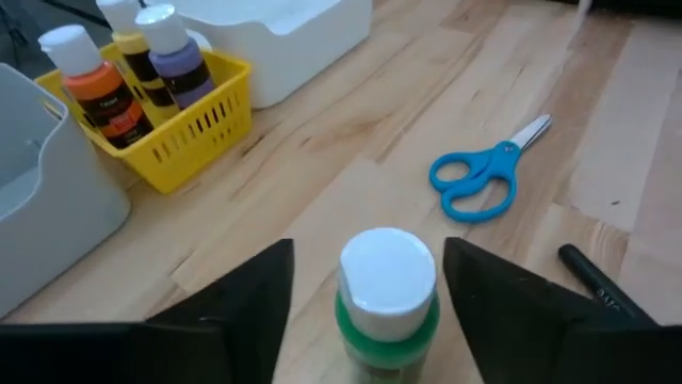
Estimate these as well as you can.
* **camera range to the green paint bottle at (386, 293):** 8.6 centimeters.
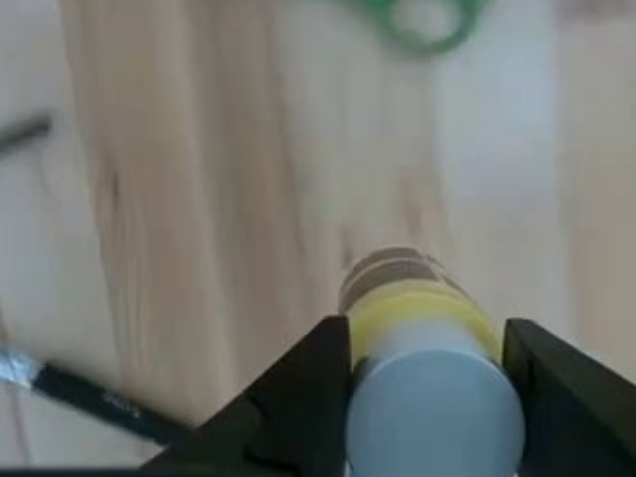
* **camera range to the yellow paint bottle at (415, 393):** 8.5 centimeters.
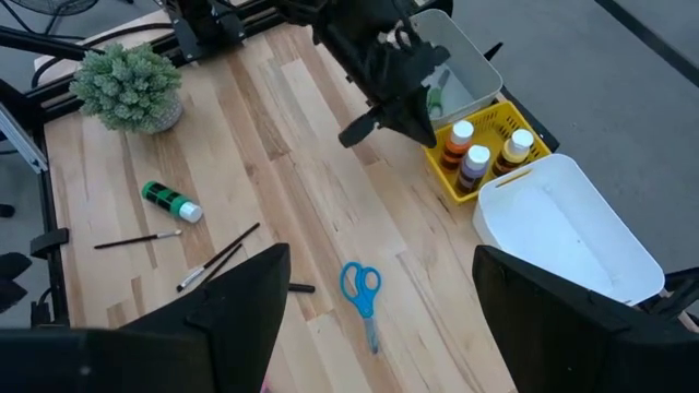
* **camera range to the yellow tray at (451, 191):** 48.2 centimeters.
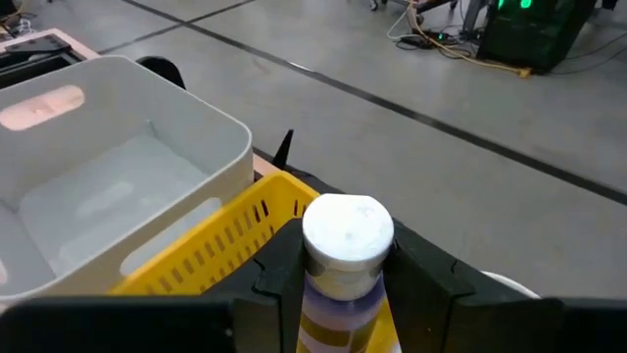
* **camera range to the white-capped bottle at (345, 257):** 8.2 centimeters.
